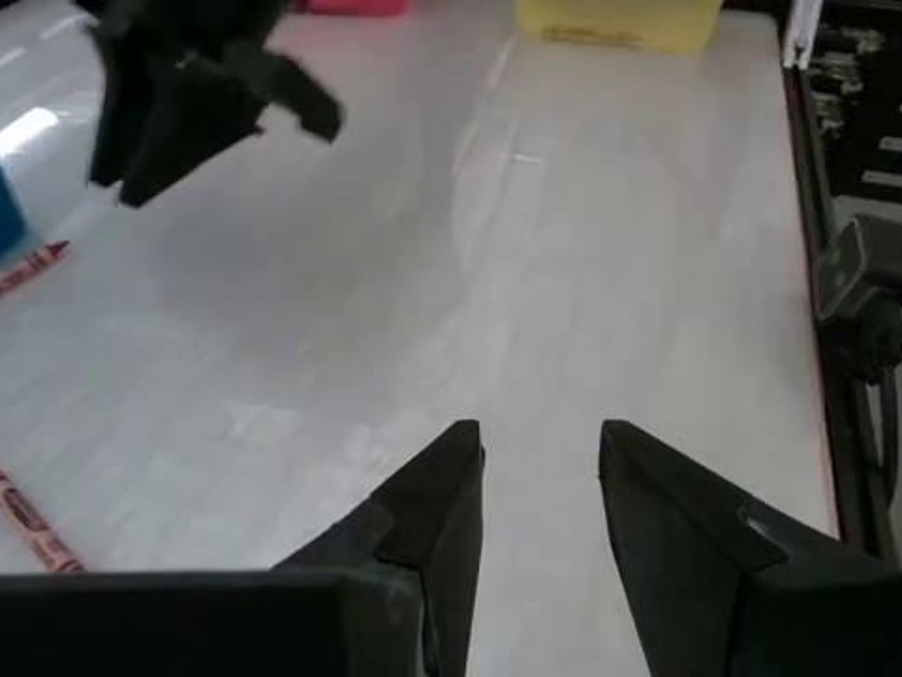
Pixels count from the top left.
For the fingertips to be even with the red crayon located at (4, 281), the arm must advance 0.22 m.
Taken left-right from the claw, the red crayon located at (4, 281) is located 0.27 m to the left.
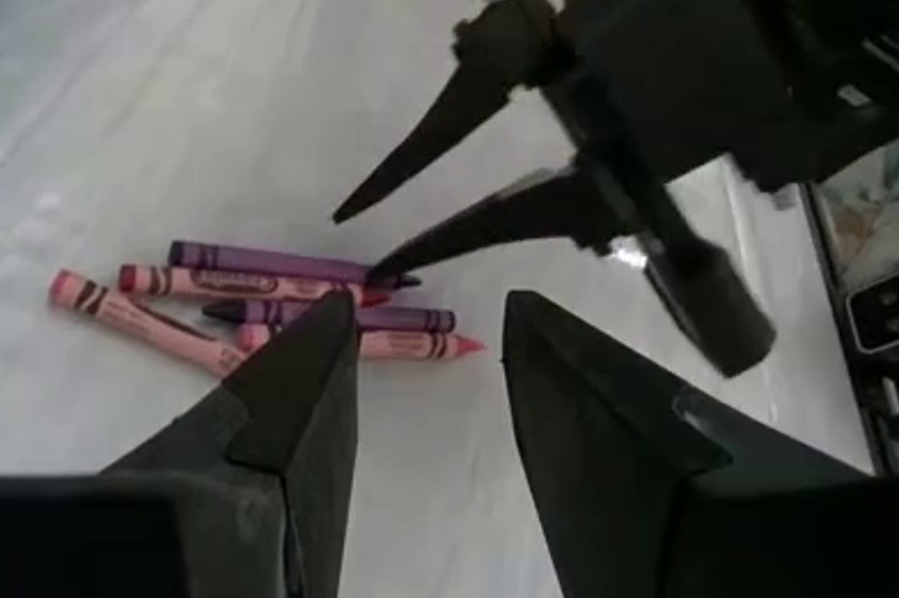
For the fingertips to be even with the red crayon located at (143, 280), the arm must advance 0.10 m.
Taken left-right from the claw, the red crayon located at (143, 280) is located 0.07 m to the left.
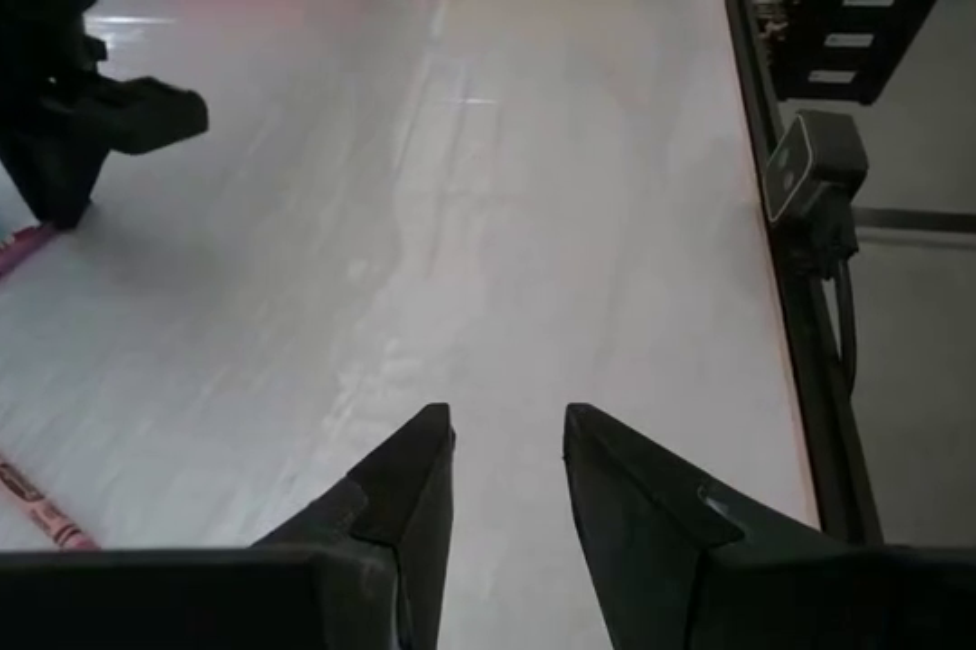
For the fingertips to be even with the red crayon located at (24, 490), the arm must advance 0.11 m.
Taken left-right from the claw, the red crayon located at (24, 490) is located 0.19 m to the left.
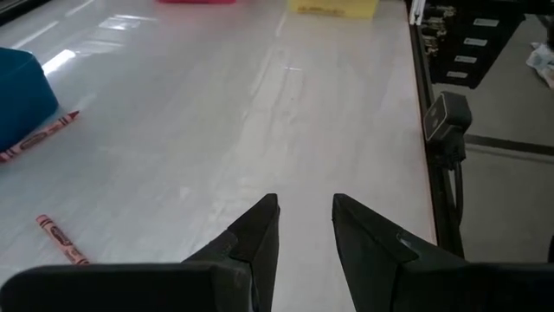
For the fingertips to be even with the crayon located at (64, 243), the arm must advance 0.10 m.
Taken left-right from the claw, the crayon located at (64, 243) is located 0.19 m to the left.
